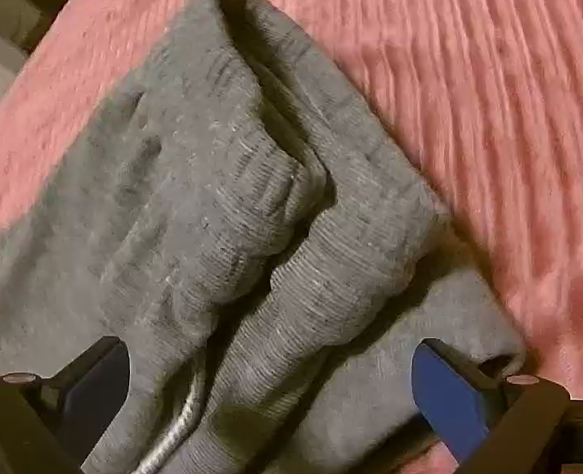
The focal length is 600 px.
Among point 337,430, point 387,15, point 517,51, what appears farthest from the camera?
point 387,15

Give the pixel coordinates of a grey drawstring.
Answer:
[169, 443]

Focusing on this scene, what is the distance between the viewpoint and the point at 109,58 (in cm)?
52.6

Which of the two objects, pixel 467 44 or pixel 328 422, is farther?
pixel 467 44

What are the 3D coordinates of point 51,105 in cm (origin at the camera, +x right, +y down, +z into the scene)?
(-24.5, -13.3, 57.9)

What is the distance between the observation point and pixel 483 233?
0.680 ft

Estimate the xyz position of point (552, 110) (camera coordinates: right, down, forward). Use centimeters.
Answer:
(9.7, -4.5, 20.7)

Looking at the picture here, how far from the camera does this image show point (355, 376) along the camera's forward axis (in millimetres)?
175

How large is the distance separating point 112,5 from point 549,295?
1.860 feet

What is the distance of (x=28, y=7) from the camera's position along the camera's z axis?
110.74 inches

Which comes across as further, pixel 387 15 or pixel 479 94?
pixel 387 15

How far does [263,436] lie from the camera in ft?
0.581

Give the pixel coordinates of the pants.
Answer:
(226, 209)

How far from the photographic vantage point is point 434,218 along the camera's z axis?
161 mm

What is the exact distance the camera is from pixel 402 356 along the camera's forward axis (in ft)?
0.556

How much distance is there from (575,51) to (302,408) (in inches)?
6.46

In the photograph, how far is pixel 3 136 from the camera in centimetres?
65.2

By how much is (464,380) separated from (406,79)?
182 millimetres

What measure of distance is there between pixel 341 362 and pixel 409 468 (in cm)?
3.8
